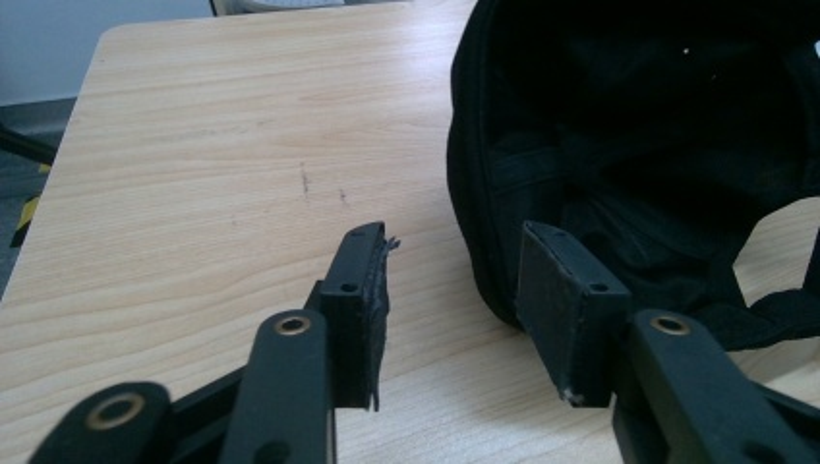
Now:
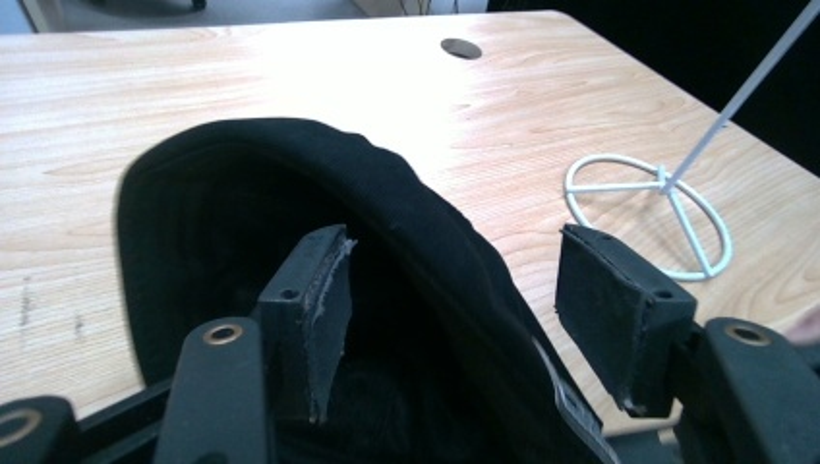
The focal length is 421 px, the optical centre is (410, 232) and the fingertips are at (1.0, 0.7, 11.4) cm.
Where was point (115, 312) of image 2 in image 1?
[367, 189]
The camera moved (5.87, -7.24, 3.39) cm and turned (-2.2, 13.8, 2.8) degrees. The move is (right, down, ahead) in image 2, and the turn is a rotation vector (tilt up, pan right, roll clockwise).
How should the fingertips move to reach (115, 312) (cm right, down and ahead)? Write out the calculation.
In image 1: (367, 189)
Lens distortion: small
Without the rotation = (367, 189) rotated by (2.2, -13.8, -2.8) degrees = (257, 174)
Disparity in x = 257 - 115 = 142 px
Pixels from centre = 257 - 410 = -153 px
Depth = (focal length · move right - pixels from centre · move ahead) / disparity = (421 · 5.87 - (-153) · 3.39) / 142 = (2471.27 - (-518.67)) / 142 = 2989.94 / 142 = 21.1 cm
Right of the camera ≈ -15.0 cm
Down from the camera ≈ 4.0 cm
From the fingertips = (right, down, depth) - fingertips = (-15.0, 4.0, 21.1) - (1.0, 0.7, 11.4) = (-16.0, 3.3, 9.7) cm
Between the fingers? no
